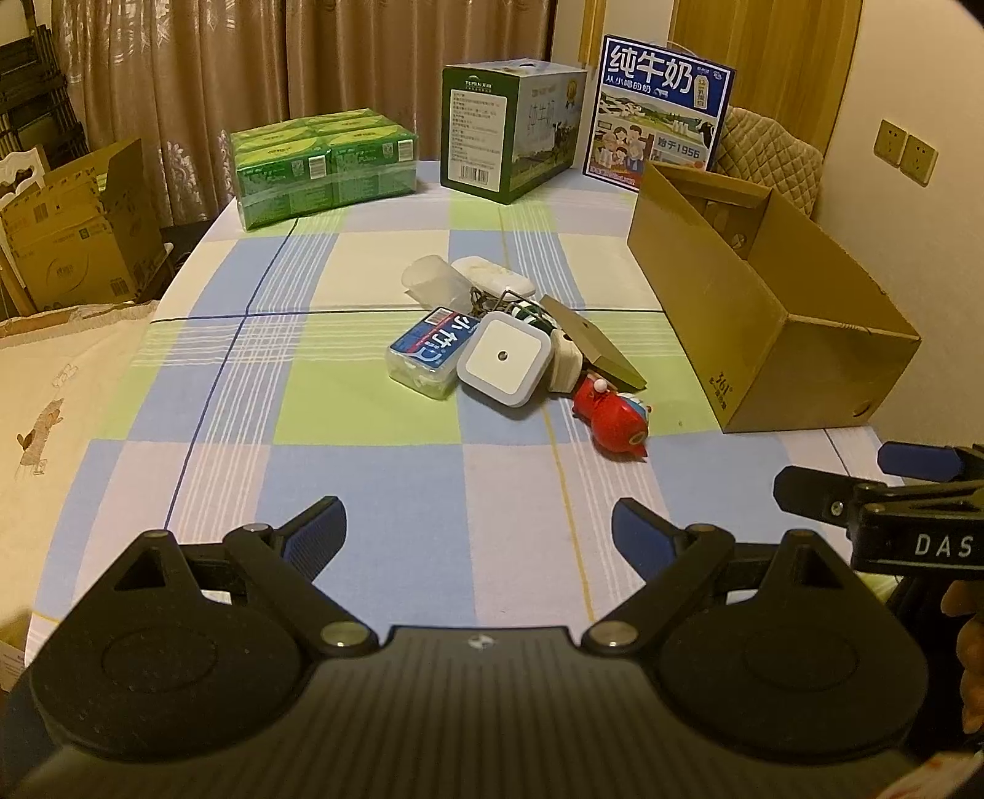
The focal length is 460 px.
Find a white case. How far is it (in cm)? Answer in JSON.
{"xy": [492, 276], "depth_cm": 45.7}
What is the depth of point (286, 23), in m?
1.004
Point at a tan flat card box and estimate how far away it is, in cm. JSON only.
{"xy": [590, 341], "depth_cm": 36.3}
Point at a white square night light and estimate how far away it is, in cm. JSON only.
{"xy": [503, 359], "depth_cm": 36.1}
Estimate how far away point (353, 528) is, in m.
0.289
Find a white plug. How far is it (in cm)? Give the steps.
Position in the image: (565, 362)
Edge pixels: (562, 394), (568, 339)
Size in pixels = sqrt((568 - 562)^2 + (394 - 339)^2) = 55 px
Physical size ≈ 4.6 cm
Depth = focal length * physical size / size in pixels = 460 * 4.6 / 55 = 38.5 cm
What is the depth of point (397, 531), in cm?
29.0
